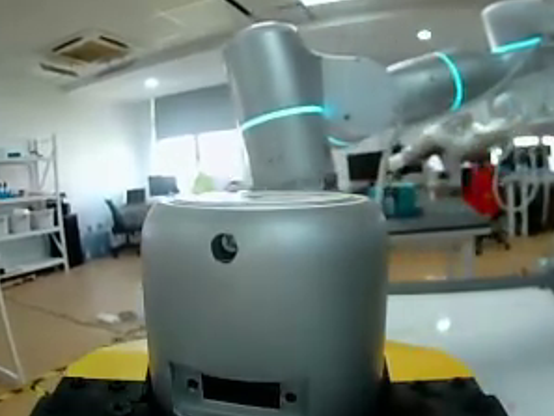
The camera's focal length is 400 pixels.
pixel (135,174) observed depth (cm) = 619.0
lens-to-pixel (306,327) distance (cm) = 6.9
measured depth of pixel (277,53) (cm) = 40.3
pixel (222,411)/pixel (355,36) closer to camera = pixel (222,411)
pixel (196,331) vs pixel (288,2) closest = pixel (196,331)
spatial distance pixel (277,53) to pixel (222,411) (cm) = 39.1
